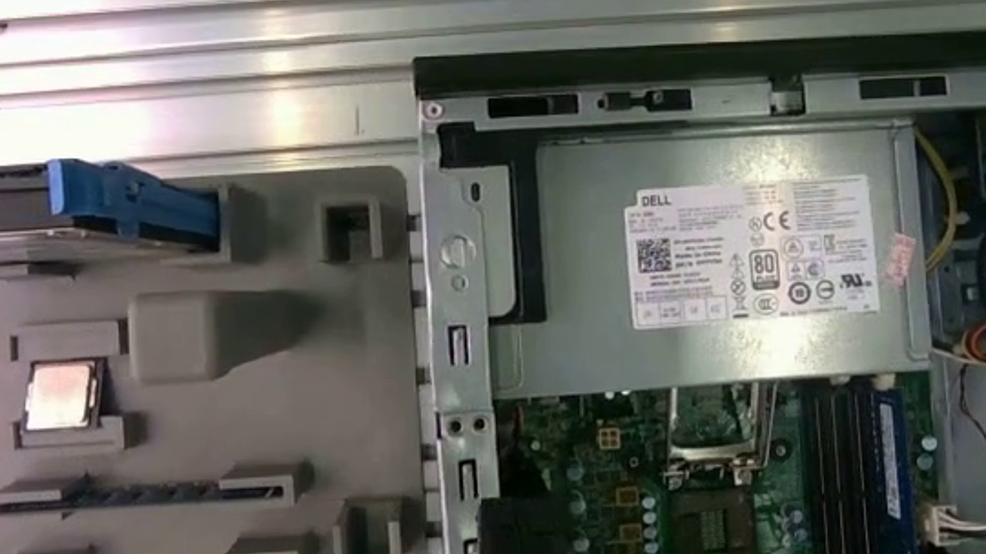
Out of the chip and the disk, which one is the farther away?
The chip is further.

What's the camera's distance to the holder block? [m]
Somewhere near 0.230 meters.

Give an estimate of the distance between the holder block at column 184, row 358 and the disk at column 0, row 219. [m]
~0.070 meters

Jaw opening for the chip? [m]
The chip: about 0.035 meters.

